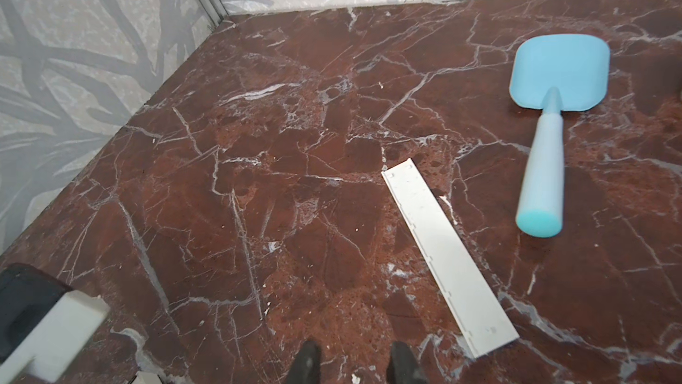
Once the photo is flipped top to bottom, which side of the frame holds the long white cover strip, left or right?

Right.

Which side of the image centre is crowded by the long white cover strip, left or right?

Right.

